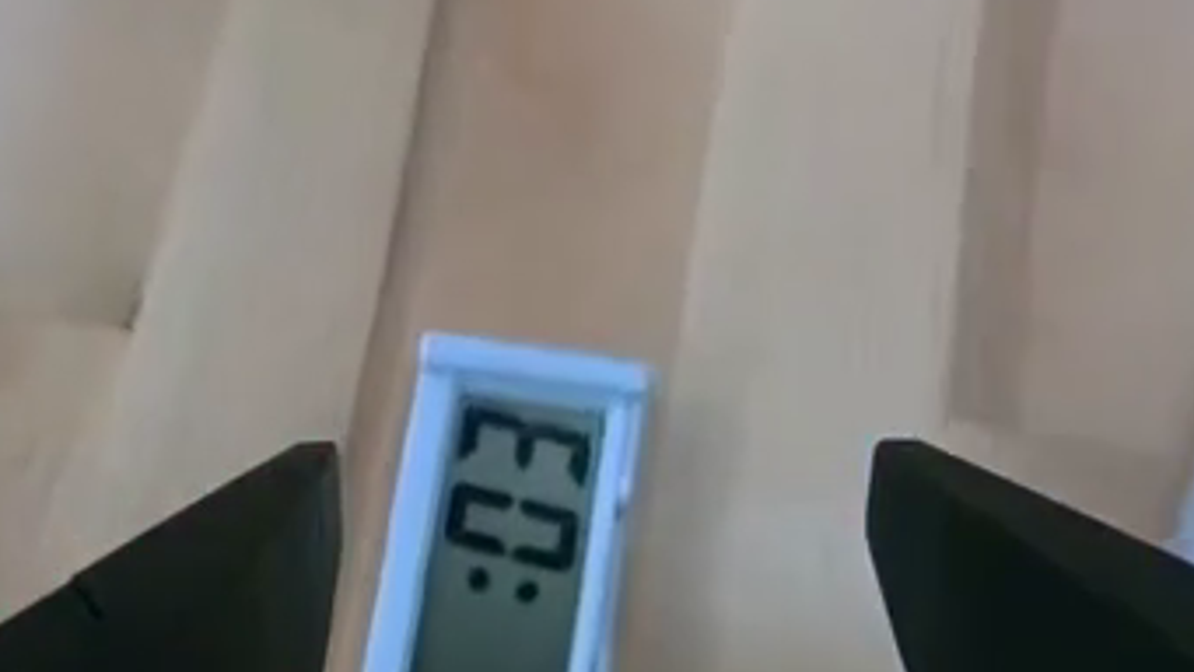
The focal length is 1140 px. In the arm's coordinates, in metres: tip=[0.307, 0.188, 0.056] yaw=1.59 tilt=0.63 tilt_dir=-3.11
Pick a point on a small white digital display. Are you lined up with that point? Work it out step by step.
Small white digital display: at (502, 561)
Going straight down, the gripper lands at: (588, 523)
Gap right in the image ≈ -0.012 m
Gap up in the image ≈ -0.005 m
Image right, in the arm's axes = (cos(yaw), sin(yaw)) = (cos(1.59), sin(1.59)) = (-0.019, 1.000)
Image up, in the arm's axes = (-sin(yaw), cos(yaw)) = (-1.000, -0.019)
Move = gap right · image right + gap up · image up = -0.012 · (-0.019, 1.000) + (-0.005) · (-1.000, -0.019) = (0.005, -0.012) m
New position = tip + move = (0.307, 0.188) + (0.005, -0.012) = (0.312, 0.176) m
Distance to move = √(0.005² + (-0.012)²) = 0.013 m
Lined up (within 0.02 m)? 0.013 < 0.02, so yes
